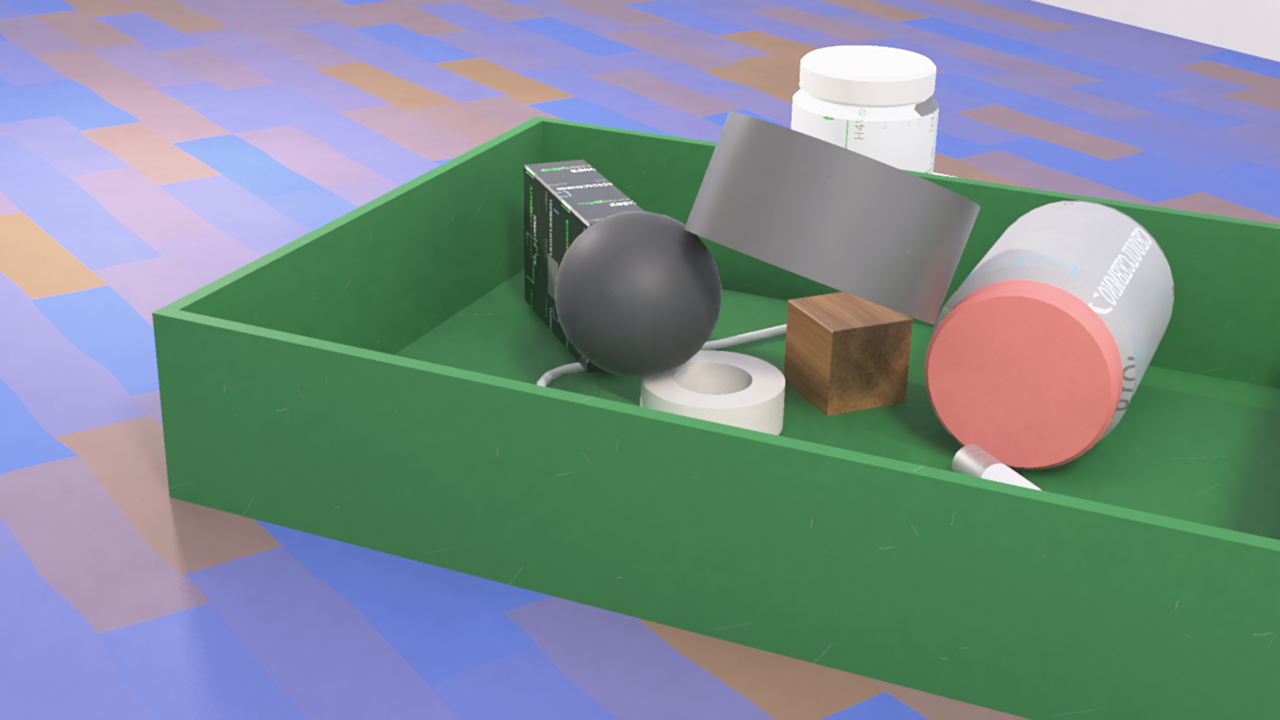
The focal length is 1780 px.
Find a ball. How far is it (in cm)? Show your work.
Pixel: (638, 294)
Endpoints: (555, 294), (720, 294)
Size in the image = 720 - 555 = 165 px
Physical size ≈ 6.5 cm
Distance = focal length * physical size / size in the image = 1780 * 6.5 / 165 = 70.1 cm
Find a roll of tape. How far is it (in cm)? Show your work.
Pixel: (728, 378)
Endpoints: (660, 374), (783, 399)
Size in the image = sqrt((783 - 660)^2 + (399 - 374)^2) = 126 px
Physical size ≈ 5.2 cm
Distance = focal length * physical size / size in the image = 1780 * 5.2 / 126 = 73.5 cm
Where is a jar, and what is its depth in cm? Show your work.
Pixel: (1050, 335)
Endpoints: (959, 287), (1140, 378)
Size in the image = sqrt((1140 - 959)^2 + (378 - 287)^2) = 203 px
Physical size ≈ 7.7 cm
Distance = focal length * physical size / size in the image = 1780 * 7.7 / 203 = 67.5 cm
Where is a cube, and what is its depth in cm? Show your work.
Pixel: (846, 353)
Endpoints: (785, 351), (909, 358)
Size in the image = sqrt((909 - 785)^2 + (358 - 351)^2) = 124 px
Physical size ≈ 5.3 cm
Distance = focal length * physical size / size in the image = 1780 * 5.3 / 124 = 76.1 cm
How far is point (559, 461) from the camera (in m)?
0.592
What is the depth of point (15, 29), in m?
1.369
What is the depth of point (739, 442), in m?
0.560
